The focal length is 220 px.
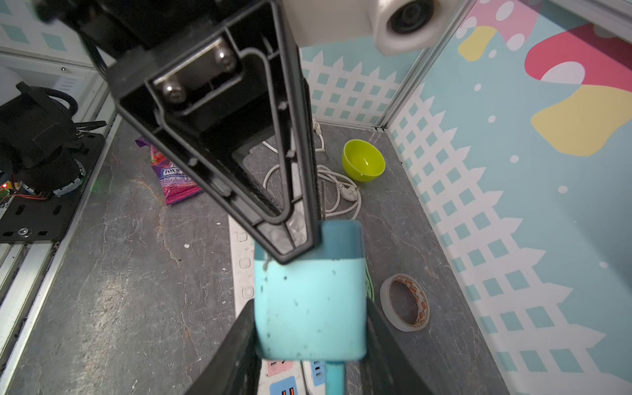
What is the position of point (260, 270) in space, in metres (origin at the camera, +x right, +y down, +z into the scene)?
(-0.019, 0.028, 0.083)

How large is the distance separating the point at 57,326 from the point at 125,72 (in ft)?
1.21

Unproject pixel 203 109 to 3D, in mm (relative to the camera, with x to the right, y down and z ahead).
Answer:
(-41, -30, 86)

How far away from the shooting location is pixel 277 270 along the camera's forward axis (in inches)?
3.23

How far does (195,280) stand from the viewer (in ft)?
1.13

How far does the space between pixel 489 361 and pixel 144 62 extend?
631mm

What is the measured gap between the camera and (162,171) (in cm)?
39.6

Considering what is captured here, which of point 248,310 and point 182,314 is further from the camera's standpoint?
point 182,314

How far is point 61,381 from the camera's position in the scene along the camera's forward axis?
0.826 feet

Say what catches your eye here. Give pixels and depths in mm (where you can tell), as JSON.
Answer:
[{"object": "tape roll", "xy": [405, 303], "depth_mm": 431}, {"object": "held teal plug", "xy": [310, 300], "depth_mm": 81}, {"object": "bowl", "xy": [362, 163]}]

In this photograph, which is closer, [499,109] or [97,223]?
[97,223]

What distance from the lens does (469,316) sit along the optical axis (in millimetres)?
460

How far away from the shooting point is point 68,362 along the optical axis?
0.26 metres

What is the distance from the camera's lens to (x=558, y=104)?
0.39 m

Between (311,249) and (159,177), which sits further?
(159,177)

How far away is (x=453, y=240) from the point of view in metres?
0.56

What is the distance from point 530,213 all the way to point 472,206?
10.4cm

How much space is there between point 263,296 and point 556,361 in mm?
584
